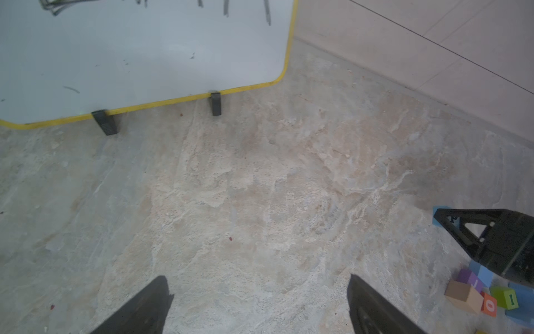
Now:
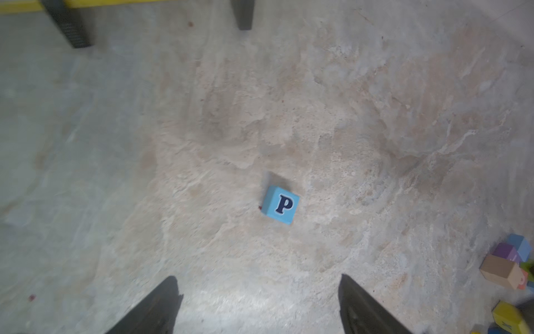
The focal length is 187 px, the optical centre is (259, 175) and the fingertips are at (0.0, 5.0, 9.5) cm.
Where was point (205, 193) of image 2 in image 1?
[186, 226]
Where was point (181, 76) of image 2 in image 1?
[173, 146]
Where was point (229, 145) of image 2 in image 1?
[205, 190]
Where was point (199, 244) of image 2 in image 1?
[179, 267]
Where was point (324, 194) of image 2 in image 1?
[282, 225]
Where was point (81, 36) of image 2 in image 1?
[112, 128]
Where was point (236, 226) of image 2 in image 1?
[209, 252]
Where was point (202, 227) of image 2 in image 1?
[182, 253]
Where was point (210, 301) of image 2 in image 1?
[186, 317]
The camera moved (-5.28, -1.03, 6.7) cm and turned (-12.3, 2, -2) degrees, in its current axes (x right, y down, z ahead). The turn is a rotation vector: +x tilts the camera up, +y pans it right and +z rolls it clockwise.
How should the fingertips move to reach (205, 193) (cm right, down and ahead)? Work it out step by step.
Match in image 1: (186, 226)
Lens distortion: small
Corrected for the turn = (186, 226) rotated by (12.3, -2, 2) degrees = (180, 182)
Parallax in x = 180 - 205 = -25 px
Pixels from centre = 180 - 259 = -79 px
Depth = (focal length × move right - pixels from centre × move ahead) / parallax = (187 × (-5.28) - (-79) × 6.7) / (-25) = (-987.36 - (-529.3)) / (-25) = -458.06 / (-25) = 18.3 cm
Right of the camera = (x - centre x) × depth / focal length = (205 - 259) × 18.3 / 187 = -5.3 cm
Down from the camera = (y - centre y) × depth / focal length = (193 - 175) × 18.3 / 187 = 1.8 cm
From the fingertips = (right, down, depth) - fingertips = (-5.3, 1.8, 18.3) - (0.0, 5.0, 9.5) = (-5.3, -3.2, 8.8) cm
Between the fingers? no
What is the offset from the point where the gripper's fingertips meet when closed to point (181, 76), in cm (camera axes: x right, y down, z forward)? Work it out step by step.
Match in image 1: (173, 146)
Lens distortion: small, but non-square pixels can throw off triangulation
Estimated depth ≈ 16.7 cm
Right of the camera ≈ -7.0 cm
Down from the camera ≈ -8.3 cm
From the fingertips = (right, down, depth) - fingertips = (-7.0, -8.3, 16.7) - (0.0, 5.0, 9.5) = (-7.0, -13.3, 7.2) cm
Between the fingers? no
